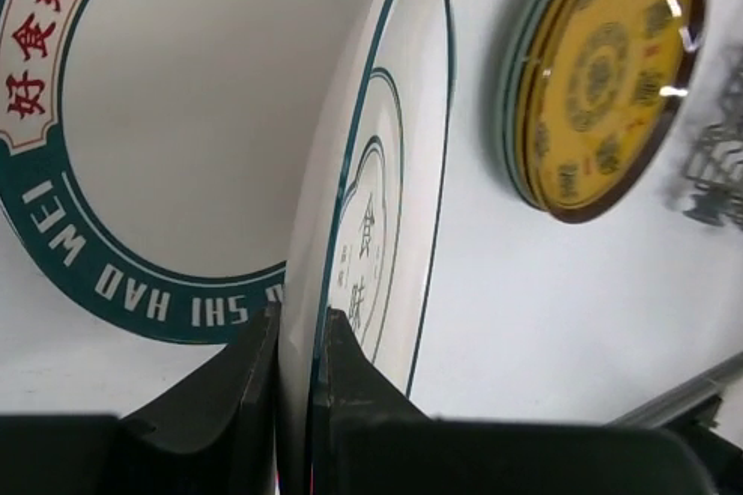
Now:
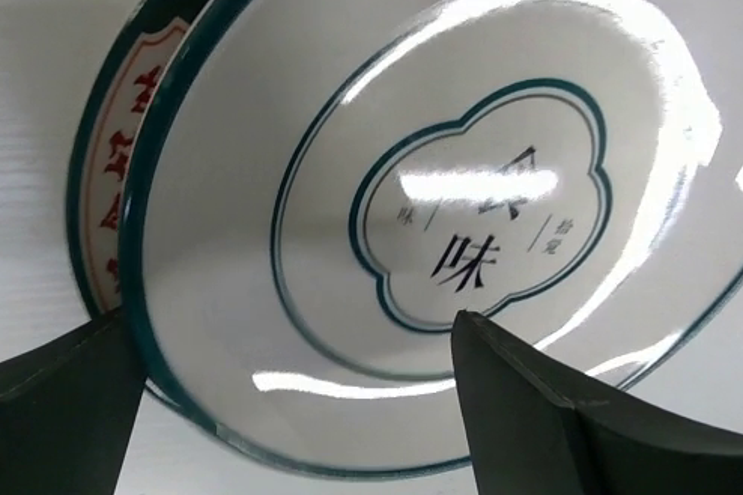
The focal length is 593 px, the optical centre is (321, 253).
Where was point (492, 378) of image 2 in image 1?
on the gripper
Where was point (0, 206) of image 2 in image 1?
out of view
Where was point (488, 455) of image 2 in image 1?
on the gripper
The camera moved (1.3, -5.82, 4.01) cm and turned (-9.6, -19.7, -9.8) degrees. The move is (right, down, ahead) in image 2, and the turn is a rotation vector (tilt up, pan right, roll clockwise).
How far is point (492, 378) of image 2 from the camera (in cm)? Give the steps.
Match in image 1: it moves with the camera, so can't triangulate
Estimated depth ≈ 11.5 cm
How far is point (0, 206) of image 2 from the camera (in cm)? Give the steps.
Match in image 1: out of view, so can't triangulate
Estimated depth ≈ 14.1 cm
